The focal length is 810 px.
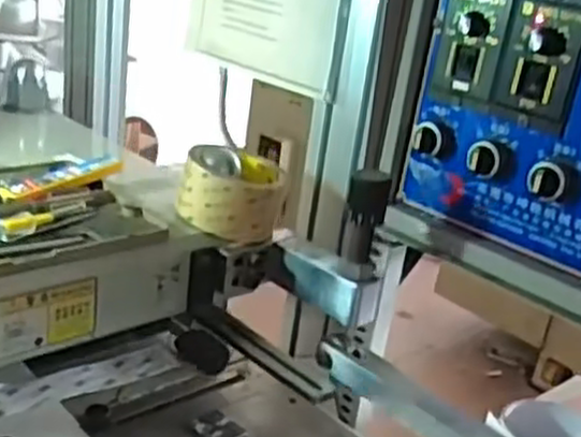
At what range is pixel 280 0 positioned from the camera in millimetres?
765

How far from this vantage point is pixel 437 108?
2.238 feet

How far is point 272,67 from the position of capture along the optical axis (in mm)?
793

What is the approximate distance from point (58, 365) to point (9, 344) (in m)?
0.14

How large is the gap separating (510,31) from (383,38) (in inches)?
4.30

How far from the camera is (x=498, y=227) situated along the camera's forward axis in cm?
65.3

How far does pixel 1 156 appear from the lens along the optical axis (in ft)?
3.25

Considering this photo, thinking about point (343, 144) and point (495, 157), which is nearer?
point (495, 157)

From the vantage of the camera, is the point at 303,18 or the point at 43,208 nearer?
the point at 43,208

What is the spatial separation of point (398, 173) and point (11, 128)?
20.62 inches

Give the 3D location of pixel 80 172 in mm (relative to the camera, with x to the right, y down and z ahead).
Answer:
(-192, -43, 728)

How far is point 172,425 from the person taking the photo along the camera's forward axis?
660 mm

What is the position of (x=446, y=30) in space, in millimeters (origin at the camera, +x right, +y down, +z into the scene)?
(121, -147, 661)

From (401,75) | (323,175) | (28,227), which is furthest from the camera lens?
(323,175)

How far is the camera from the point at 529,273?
63.6 cm

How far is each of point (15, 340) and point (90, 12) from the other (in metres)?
0.58

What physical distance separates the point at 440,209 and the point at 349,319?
0.389ft

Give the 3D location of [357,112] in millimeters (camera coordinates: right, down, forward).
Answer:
(58, -93, 731)

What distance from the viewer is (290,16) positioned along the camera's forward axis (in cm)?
76.2

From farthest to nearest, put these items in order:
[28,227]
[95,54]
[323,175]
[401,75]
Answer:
[95,54] → [323,175] → [401,75] → [28,227]

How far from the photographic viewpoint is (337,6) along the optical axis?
0.72 meters

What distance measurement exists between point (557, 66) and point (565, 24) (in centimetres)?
2.8

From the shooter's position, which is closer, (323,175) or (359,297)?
(359,297)
